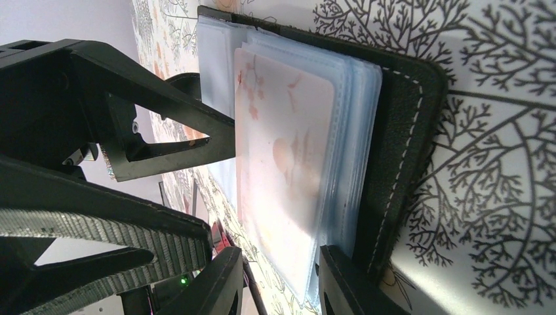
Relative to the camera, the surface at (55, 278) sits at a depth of 0.086 m.
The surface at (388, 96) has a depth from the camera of 0.065 m.
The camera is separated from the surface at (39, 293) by 0.083 m.
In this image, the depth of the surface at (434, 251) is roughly 0.066 m.
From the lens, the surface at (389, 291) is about 0.083 m away.
